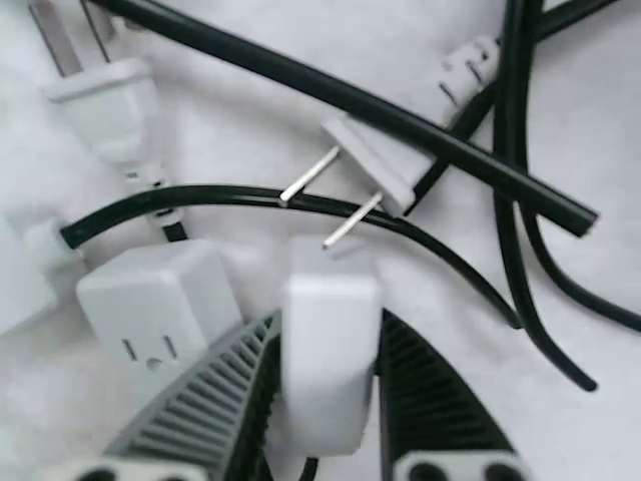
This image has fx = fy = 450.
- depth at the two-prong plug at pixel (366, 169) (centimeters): 9.1
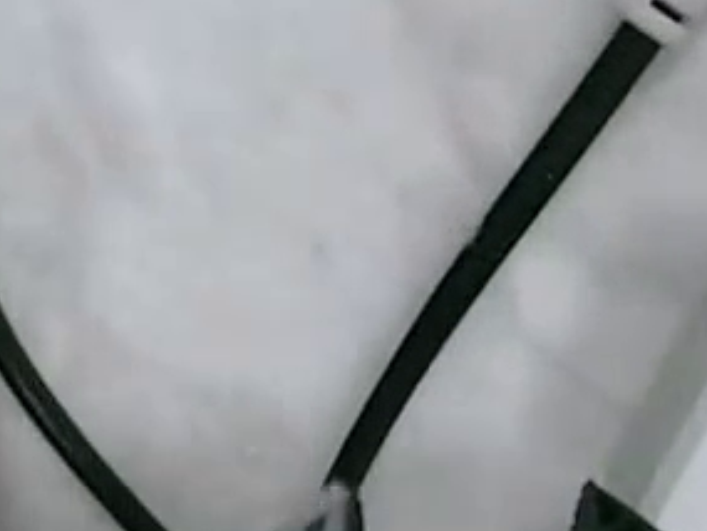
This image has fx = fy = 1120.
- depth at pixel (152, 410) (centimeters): 14.8
